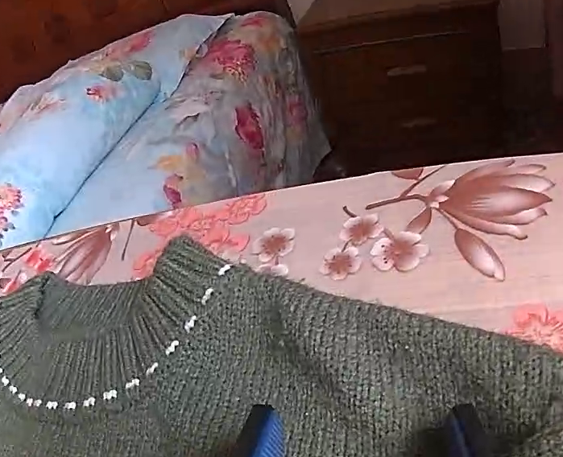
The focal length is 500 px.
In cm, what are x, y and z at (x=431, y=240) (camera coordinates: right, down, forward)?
(5.6, 0.4, 17.9)

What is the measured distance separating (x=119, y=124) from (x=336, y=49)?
52.1 centimetres

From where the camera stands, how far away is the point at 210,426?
0.142m

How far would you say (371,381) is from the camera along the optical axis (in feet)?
0.421

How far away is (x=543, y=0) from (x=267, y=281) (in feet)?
4.191

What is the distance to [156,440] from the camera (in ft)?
0.479

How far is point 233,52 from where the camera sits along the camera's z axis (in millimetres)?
1113

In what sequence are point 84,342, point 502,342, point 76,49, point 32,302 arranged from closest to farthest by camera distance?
point 502,342, point 84,342, point 32,302, point 76,49

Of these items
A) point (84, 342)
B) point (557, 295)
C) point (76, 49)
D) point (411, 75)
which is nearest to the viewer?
point (557, 295)

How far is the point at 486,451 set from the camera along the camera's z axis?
0.084 m

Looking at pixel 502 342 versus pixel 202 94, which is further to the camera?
pixel 202 94

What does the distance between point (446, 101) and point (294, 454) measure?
1.126 meters

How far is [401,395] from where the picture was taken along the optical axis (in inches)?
4.79

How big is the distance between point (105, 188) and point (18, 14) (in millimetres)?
1207

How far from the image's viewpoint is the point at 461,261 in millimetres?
167

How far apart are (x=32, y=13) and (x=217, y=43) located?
859 mm

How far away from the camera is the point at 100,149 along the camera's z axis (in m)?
0.891

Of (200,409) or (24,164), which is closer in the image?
(200,409)

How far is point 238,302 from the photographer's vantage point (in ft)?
0.547

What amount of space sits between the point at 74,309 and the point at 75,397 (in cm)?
5.9

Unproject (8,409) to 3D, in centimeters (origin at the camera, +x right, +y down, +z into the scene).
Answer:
(-12.7, 7.6, 18.9)

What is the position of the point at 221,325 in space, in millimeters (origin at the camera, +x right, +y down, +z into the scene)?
(-21, 32, 165)

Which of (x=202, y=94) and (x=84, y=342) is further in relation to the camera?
(x=202, y=94)
